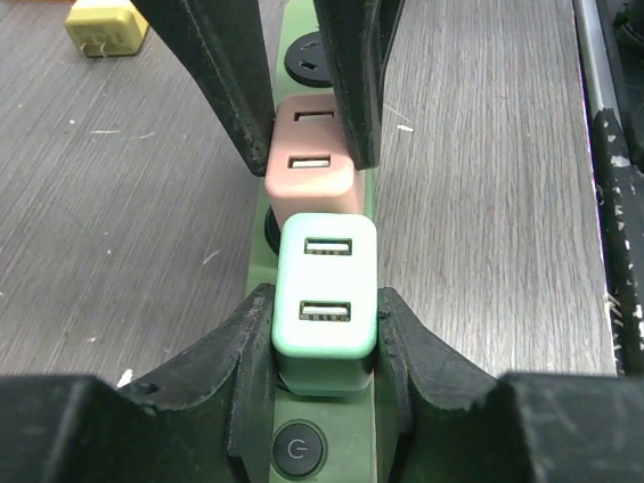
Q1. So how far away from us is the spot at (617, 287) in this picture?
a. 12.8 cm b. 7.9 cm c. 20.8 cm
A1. c

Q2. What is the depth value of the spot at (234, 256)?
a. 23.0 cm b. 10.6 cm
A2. a

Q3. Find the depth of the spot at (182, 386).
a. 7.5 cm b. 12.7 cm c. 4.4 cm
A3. a

